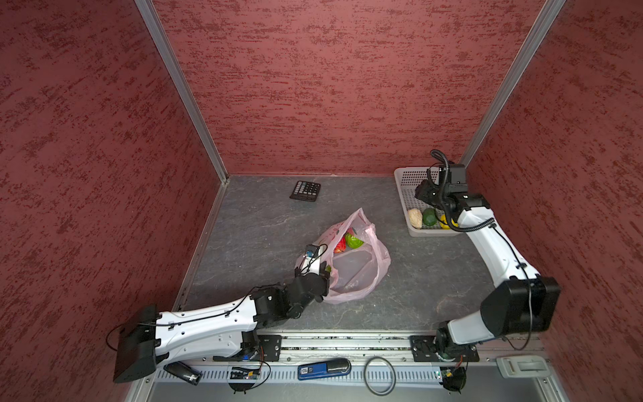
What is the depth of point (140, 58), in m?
0.723
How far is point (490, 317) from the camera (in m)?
0.481
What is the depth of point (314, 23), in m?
0.754
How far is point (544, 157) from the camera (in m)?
0.768
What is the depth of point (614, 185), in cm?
57.7
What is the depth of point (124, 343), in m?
0.453
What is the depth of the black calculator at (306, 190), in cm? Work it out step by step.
Opposite edges: (293, 188), (319, 193)
Physical size ≈ 12.6 cm
Size in the image = √((319 - 293)² + (193 - 188)²) = 26 px
Focal length ≈ 240 px
Depth = focal length × physical size / size in the image = 240 × 12.6 / 26 = 116.3 cm
